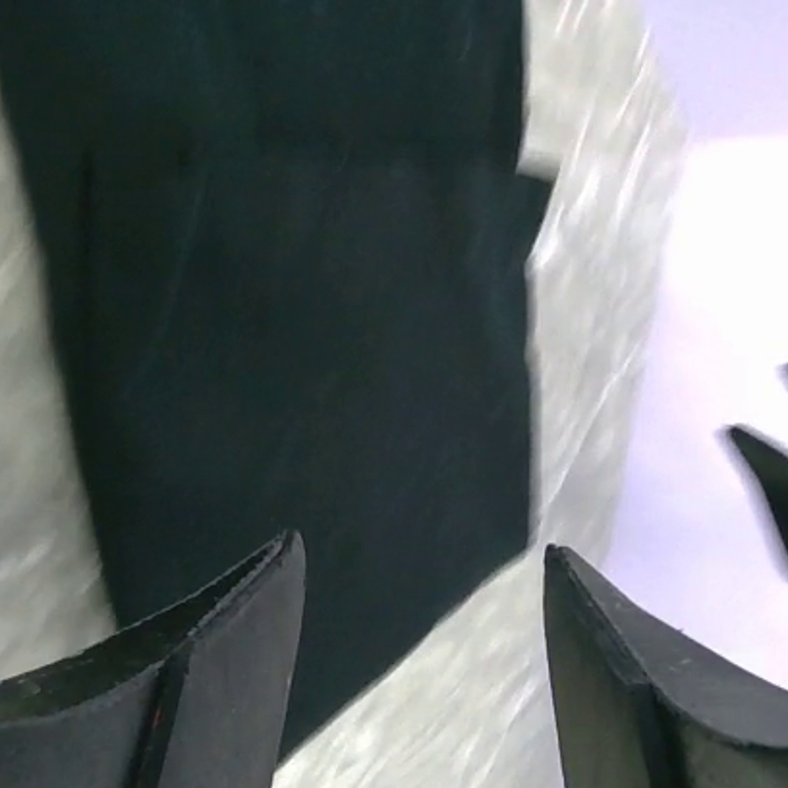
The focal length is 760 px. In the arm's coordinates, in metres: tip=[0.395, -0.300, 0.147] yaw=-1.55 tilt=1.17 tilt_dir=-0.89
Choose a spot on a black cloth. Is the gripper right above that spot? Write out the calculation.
Black cloth: at (290, 217)
Where the gripper would land: (23, 467)
Error right in the picture ~ 0.103 m
Error up in the picture ~ 0.070 m
Picture right, in the arm's axes = (cos(yaw), sin(yaw)) = (cos(-1.55), sin(-1.55)) = (0.021, -1.000)
Picture up, in the arm's axes = (-sin(yaw), cos(yaw)) = (1.000, 0.021)
Move = error right * picture right + error up * picture up = 0.103 * (0.021, -1.000) + 0.070 * (1.000, 0.021) = (0.072, -0.102) m
Target = tip + move = (0.395, -0.300) + (0.072, -0.102) = (0.467, -0.402) m
Length of the move = sqrt(0.072**2 + (-0.102)**2) = 0.125 m
Lined up (within 0.02 m)? 0.125 >= 0.02, so no
